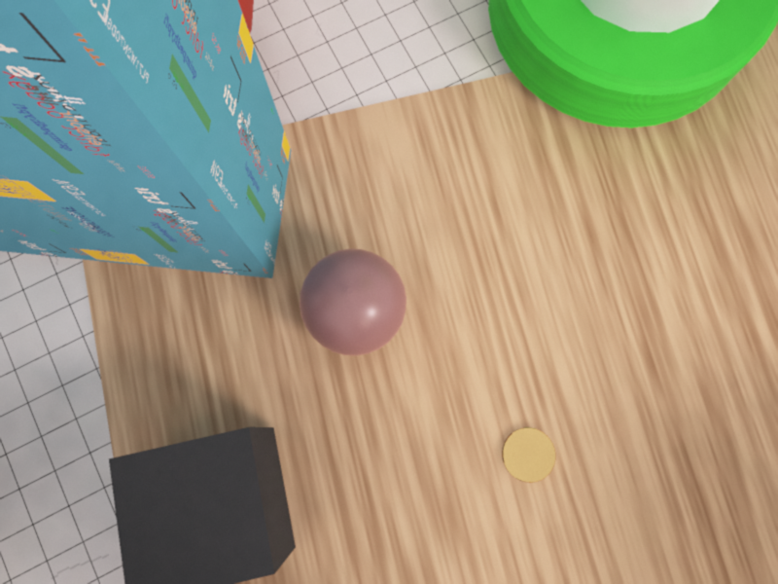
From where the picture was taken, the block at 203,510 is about 200 mm away.
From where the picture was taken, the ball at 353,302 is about 220 mm away.
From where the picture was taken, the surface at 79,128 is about 134 mm away.
